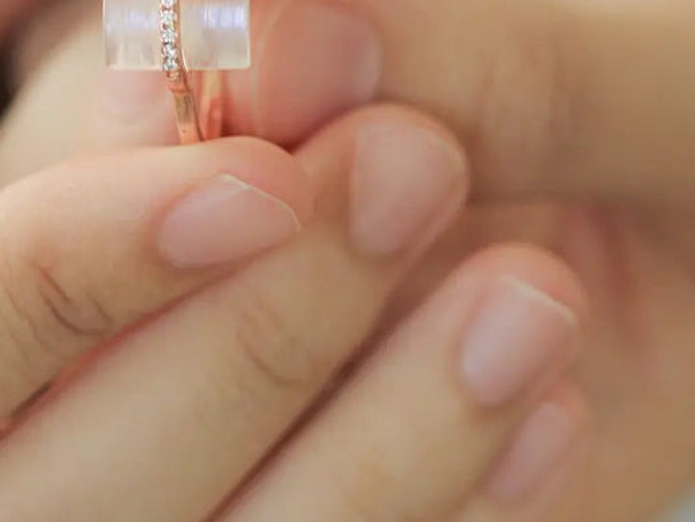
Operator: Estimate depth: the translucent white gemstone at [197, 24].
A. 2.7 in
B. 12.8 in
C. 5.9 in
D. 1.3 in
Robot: C
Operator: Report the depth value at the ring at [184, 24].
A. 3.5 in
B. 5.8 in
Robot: B
